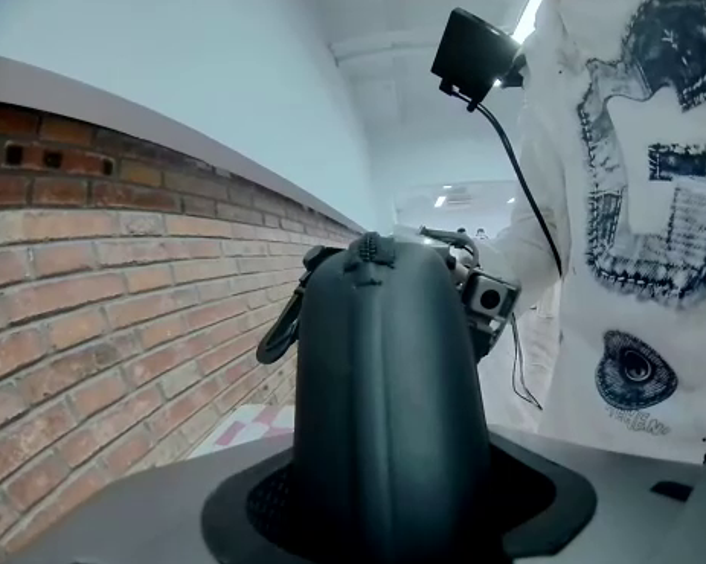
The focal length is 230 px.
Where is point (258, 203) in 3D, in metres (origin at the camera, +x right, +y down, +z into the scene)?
(-0.371, -0.308, 0.894)

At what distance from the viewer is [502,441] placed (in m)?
0.07

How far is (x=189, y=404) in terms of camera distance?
18.31 inches

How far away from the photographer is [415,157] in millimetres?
2477

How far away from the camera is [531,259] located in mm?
231

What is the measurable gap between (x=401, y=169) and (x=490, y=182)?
1.06m

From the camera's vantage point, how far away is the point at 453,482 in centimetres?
5.3

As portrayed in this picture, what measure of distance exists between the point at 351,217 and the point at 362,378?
174.9 centimetres

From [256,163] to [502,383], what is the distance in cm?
213.2

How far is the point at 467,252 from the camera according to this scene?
21.0 centimetres

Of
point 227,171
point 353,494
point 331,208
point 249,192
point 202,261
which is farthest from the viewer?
point 331,208

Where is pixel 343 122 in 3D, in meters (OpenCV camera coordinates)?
(-0.109, -1.248, 1.689)

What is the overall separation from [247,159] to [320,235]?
879mm

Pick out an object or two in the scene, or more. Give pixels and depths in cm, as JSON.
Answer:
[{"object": "case", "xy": [386, 380], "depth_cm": 6.8}]

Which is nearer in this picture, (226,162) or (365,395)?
(365,395)

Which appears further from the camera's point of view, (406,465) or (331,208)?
(331,208)

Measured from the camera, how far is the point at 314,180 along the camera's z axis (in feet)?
3.67

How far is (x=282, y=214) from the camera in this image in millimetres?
1073
